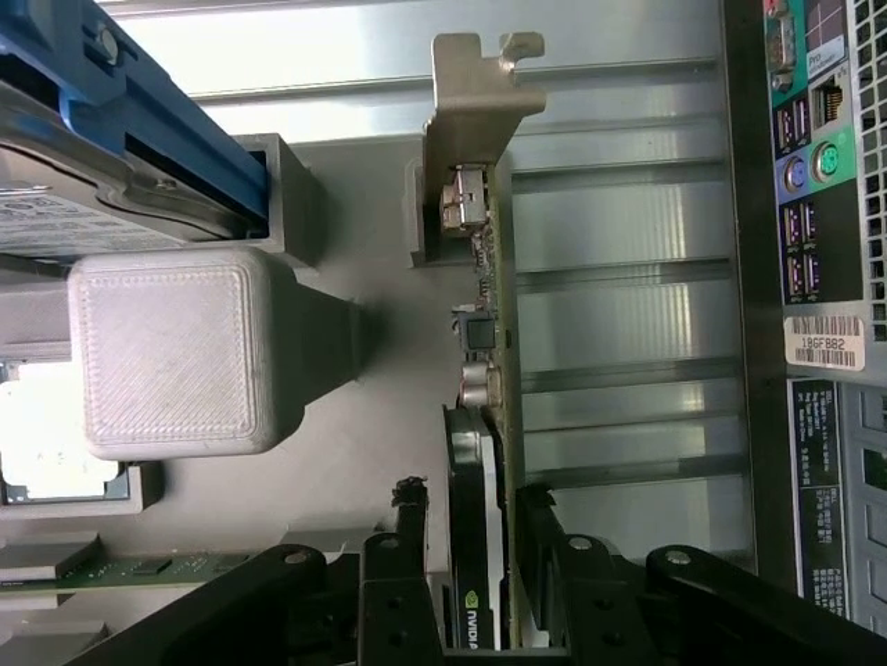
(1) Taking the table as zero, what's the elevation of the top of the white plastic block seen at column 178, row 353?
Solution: about 0.143 metres
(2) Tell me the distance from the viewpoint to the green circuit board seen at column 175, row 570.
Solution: about 0.196 metres
